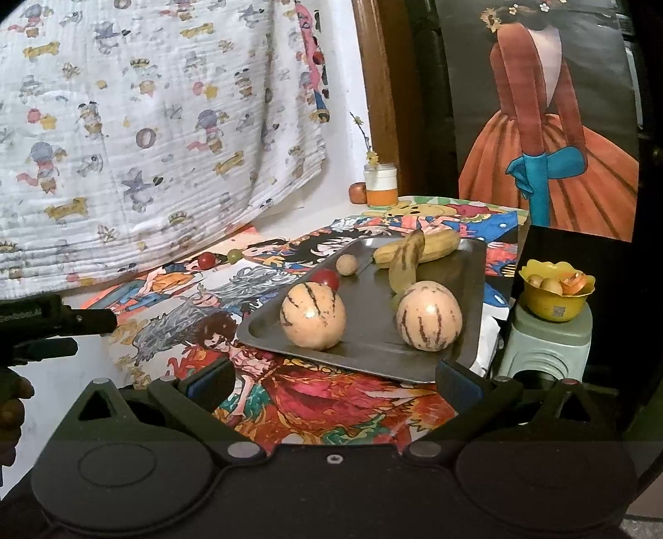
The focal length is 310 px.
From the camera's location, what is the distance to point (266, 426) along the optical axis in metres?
0.179

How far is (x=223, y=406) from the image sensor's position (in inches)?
7.75

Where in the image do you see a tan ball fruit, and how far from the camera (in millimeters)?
(346, 264), 375 millimeters

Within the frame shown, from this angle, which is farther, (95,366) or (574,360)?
(574,360)

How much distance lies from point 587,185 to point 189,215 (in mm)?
989

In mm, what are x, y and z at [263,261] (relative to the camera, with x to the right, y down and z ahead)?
(-105, -36, 451)

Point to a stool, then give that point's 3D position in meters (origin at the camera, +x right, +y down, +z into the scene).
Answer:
(547, 344), at (0.516, 0.142, 0.614)

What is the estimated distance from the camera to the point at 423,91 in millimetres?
817

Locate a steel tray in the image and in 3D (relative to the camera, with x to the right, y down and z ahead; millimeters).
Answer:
(373,319), at (36, 31, 283)

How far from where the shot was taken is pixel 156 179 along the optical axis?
1.390 ft

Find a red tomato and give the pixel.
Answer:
(325,278)

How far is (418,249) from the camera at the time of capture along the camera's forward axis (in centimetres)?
34.1

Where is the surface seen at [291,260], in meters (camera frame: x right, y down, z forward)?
(-0.065, -0.038, 0.460)

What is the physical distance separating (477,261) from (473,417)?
1.038 ft

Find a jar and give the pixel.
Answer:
(381, 185)

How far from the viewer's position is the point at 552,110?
1.973 feet

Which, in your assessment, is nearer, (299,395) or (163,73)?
(299,395)

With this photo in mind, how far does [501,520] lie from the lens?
33 millimetres

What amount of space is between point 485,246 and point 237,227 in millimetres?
444

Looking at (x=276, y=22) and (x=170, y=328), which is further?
(x=276, y=22)

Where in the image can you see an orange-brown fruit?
[357,193]

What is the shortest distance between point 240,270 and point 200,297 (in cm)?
7.6

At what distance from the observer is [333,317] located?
0.738ft
